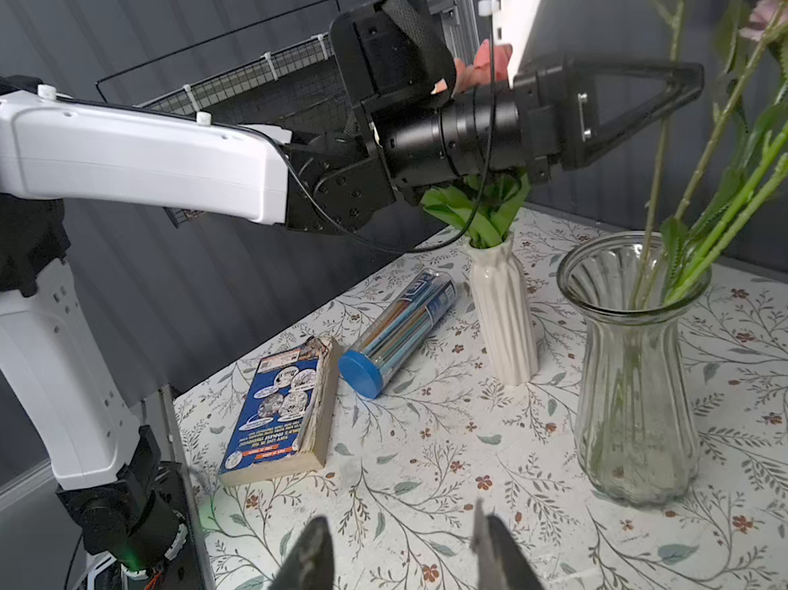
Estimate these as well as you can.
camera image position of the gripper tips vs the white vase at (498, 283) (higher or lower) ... lower
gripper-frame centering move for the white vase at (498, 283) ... right: 0.090 meters, down: 0.121 meters
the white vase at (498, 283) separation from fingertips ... 0.393 meters
